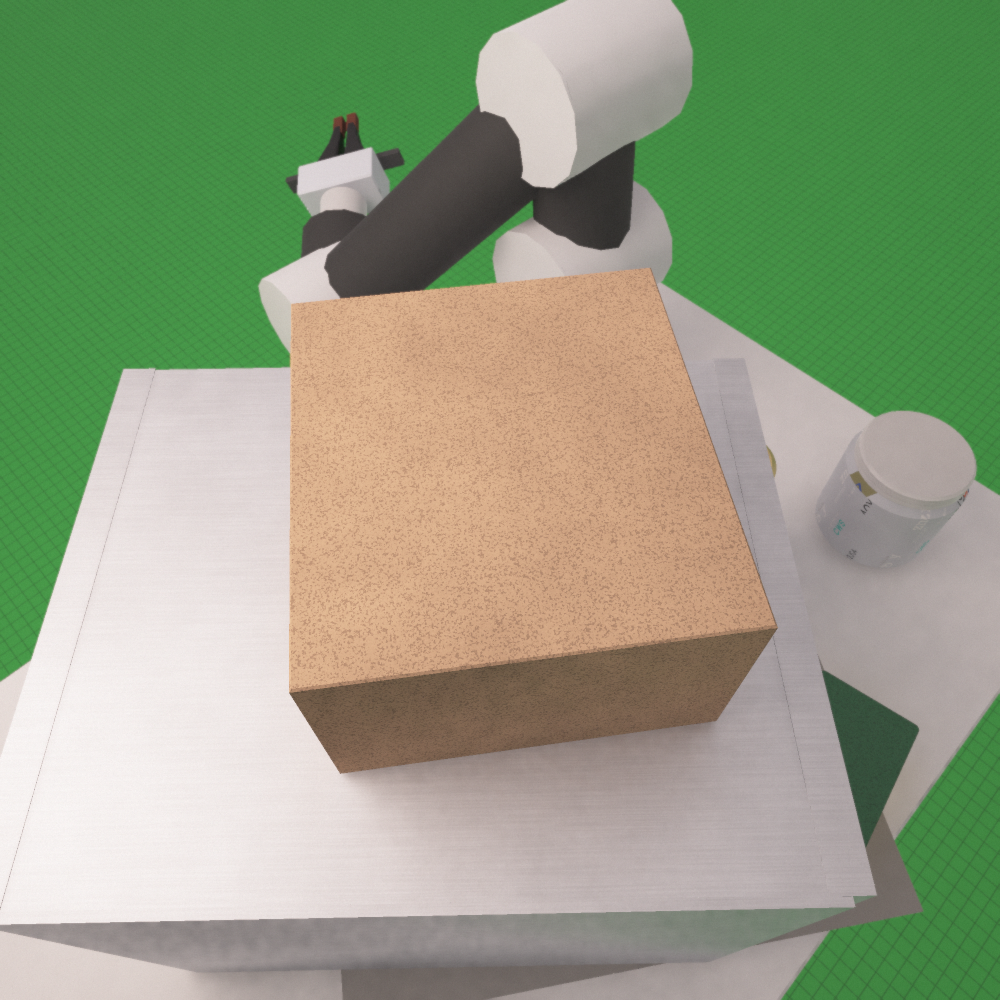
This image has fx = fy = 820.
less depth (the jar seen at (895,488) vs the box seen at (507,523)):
the box
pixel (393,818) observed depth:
30 cm
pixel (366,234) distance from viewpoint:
60 cm
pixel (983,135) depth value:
238 cm
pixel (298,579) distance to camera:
26 cm
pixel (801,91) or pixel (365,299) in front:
pixel (365,299)
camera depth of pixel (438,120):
244 cm
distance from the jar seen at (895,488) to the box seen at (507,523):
41 cm
